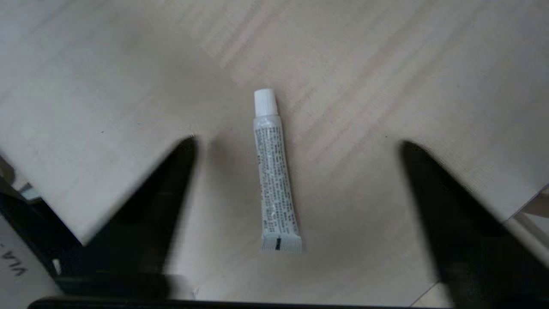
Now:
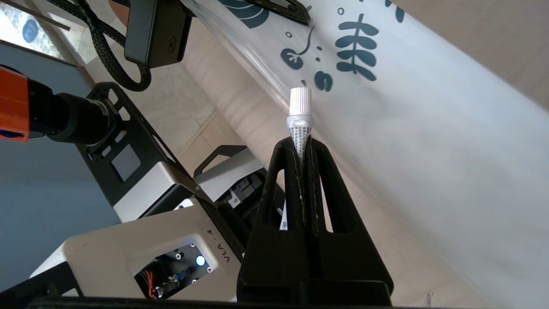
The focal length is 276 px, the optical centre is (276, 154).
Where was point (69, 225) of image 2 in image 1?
out of view
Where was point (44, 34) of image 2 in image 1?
out of view
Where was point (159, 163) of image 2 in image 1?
out of view
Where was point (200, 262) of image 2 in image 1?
out of view
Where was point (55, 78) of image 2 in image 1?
out of view
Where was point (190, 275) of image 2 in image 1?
out of view
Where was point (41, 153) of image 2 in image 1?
out of view
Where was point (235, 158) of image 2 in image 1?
hidden
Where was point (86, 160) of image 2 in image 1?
out of view
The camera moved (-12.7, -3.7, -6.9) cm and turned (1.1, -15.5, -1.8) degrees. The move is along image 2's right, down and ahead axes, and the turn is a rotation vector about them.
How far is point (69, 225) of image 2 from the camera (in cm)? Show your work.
In image 1: out of view, so can't triangulate
Depth by eye ≈ 94.6 cm
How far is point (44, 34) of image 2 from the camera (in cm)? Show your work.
In image 1: out of view, so can't triangulate
Depth by eye ≈ 168.7 cm
